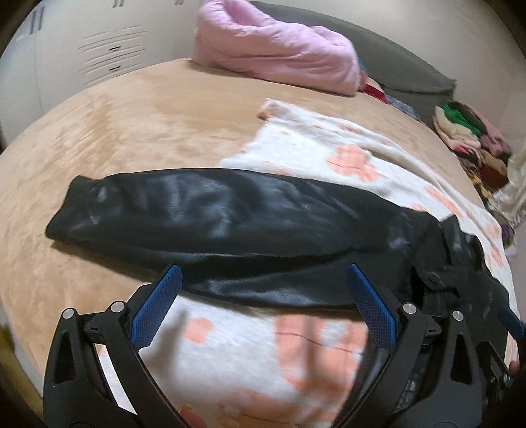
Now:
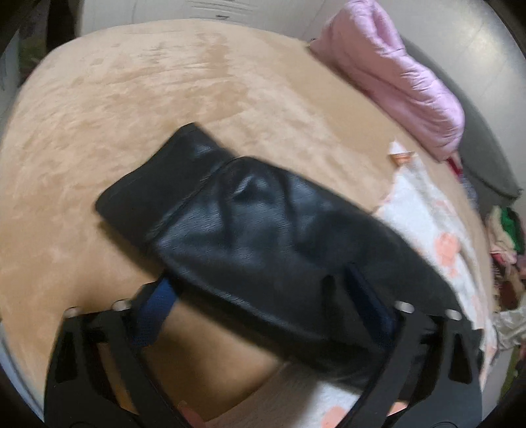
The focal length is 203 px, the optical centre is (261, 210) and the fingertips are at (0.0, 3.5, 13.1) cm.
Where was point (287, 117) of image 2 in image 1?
[148, 137]
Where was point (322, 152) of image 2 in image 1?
[174, 148]
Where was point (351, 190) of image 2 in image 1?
[198, 161]
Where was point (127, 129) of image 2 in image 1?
[55, 197]
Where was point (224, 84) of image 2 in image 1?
[104, 139]
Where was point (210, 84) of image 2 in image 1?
[95, 145]
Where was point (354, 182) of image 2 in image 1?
[203, 154]
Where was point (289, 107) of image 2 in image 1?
[151, 129]
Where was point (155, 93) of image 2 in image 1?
[65, 168]
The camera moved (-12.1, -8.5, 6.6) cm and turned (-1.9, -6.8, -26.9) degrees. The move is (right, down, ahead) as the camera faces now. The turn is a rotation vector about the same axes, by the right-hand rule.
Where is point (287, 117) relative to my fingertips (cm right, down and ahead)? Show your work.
Match in image 1: (148, 137)
Lens distortion: too large to triangulate
Depth: about 25.4 cm
Right of the camera: about 3.5 cm
Down from the camera: about -12.6 cm
From the fingertips = (right, down, depth) - fingertips = (3.5, -12.6, 25.4) - (0.0, 3.5, 13.1) = (3.5, -16.1, 12.3) cm
Is that point where the fingertips would close? no
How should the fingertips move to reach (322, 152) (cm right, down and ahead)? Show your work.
Match in image 1: (174, 148)
Lens distortion: too large to triangulate
Depth: about 23.8 cm
Right of the camera: about 7.5 cm
Down from the camera: about -7.1 cm
From the fingertips = (right, down, depth) - fingertips = (7.5, -7.1, 23.8) - (0.0, 3.5, 13.1) = (7.5, -10.6, 10.7) cm
Is that point where the fingertips would close? no
